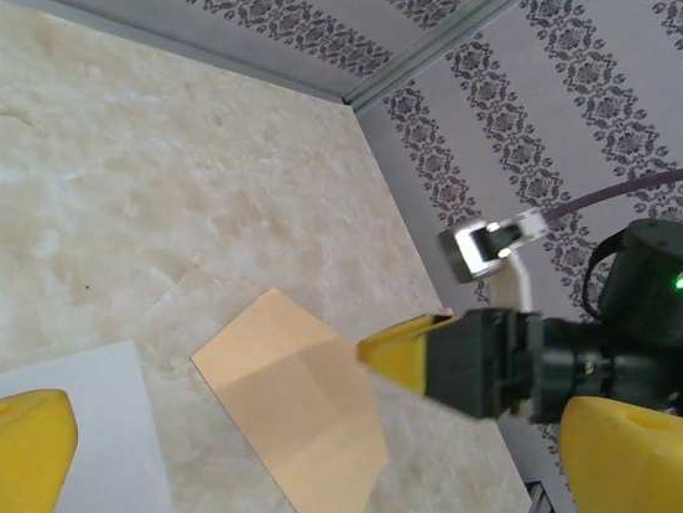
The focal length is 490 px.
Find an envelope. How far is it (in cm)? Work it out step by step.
Pixel: (287, 378)
Edges: (243, 311), (369, 492)
Size in pixels = √((369 - 243)² + (492 - 311)²) = 221 px
Physical size ≈ 21.7 cm
Distance = focal length · physical size / size in pixels = 490 · 21.7 / 221 = 48.1 cm
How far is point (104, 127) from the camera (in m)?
0.422
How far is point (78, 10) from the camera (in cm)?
47.1
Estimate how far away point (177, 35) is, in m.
0.581
